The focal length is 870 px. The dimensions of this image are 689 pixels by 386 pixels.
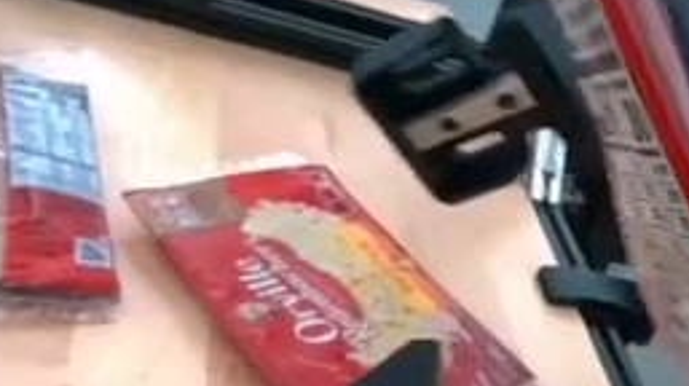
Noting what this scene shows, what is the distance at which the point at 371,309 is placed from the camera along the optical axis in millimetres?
367

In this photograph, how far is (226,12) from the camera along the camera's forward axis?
0.560m

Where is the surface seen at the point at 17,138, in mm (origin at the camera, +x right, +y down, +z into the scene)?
(-133, -22, 393)

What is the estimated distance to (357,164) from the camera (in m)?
0.491

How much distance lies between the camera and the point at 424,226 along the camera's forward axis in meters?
0.461

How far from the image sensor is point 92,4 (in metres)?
0.549

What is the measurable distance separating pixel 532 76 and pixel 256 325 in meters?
0.175

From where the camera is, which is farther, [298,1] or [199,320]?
[298,1]

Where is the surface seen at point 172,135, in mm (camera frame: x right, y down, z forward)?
(-83, -28, 460)

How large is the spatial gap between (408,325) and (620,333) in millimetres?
136

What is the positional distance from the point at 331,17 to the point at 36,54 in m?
0.204

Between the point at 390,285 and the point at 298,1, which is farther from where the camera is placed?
the point at 298,1

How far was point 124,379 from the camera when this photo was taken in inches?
12.64

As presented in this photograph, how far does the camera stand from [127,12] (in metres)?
0.553

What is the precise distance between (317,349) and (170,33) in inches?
10.94

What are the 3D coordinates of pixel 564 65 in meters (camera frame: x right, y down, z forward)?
(0.052, -0.030, 0.203)

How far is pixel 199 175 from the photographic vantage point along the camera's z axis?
43.8 cm

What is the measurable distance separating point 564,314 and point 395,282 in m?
0.101

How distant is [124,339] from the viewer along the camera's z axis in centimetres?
33.7
